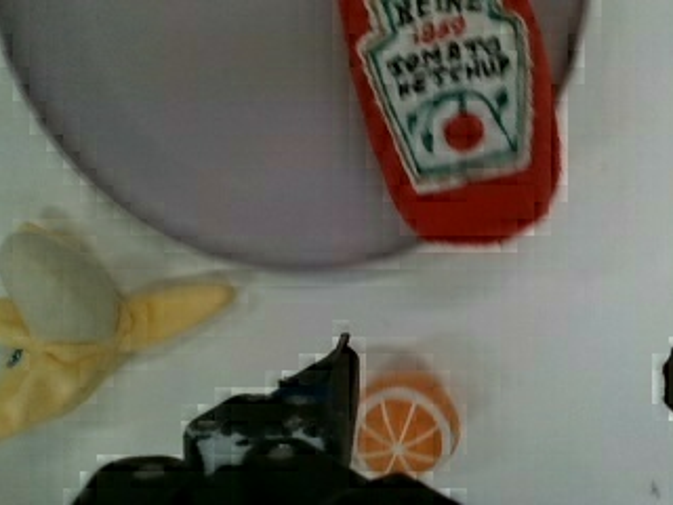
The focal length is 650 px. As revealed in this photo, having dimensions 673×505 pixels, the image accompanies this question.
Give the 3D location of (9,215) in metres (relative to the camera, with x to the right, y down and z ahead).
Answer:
(-0.151, -0.017, 0.314)

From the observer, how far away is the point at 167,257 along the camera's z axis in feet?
1.007

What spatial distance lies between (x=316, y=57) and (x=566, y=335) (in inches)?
6.66

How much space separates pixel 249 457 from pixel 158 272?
21.4cm

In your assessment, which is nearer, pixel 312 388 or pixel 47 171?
pixel 312 388

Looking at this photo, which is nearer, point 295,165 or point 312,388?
point 312,388

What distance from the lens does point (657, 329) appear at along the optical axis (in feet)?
0.923

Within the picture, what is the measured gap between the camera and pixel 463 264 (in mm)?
292

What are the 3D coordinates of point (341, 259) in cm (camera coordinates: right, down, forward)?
(0.2, 0.3, 30.1)

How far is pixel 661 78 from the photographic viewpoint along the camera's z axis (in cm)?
28.7

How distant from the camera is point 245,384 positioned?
29.7cm

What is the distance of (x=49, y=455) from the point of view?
0.995ft

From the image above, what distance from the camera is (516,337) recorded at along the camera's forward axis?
0.285 m

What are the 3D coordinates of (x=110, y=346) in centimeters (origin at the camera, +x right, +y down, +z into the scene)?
(-10.0, 4.2, 29.8)

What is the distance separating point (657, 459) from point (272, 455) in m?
0.238

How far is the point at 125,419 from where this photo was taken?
30.1cm

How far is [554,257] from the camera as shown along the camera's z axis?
288mm

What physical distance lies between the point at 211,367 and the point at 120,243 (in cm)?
7.1

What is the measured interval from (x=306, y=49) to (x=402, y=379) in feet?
0.513

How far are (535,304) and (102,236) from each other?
0.201 metres

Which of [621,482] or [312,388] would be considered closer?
[312,388]
